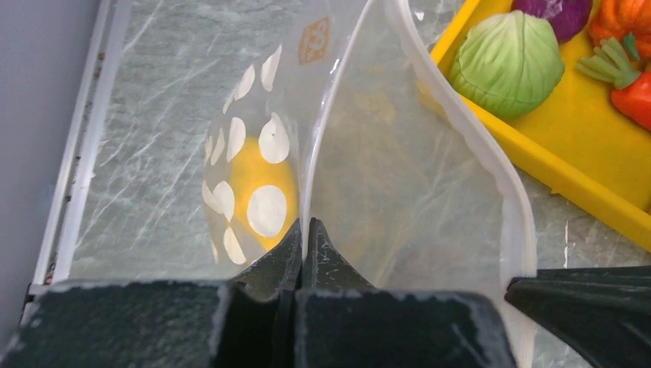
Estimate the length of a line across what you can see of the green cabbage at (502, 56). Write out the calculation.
Actual size: about 9.5 cm
Endpoints: (466, 34), (554, 88)
Size in pixels = sqrt((554 - 466)^2 + (88 - 34)^2) = 103 px
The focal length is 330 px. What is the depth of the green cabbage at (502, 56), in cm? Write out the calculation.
Distance = focal length * actual size / size in pixels = 330 * 9.5 / 103 = 30.4 cm
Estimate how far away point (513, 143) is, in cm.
30.0
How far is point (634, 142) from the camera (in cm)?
36.5
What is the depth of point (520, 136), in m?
0.298
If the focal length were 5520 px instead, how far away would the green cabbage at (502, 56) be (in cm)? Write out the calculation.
Distance = focal length * actual size / size in pixels = 5520 * 9.5 / 103 = 509.1 cm
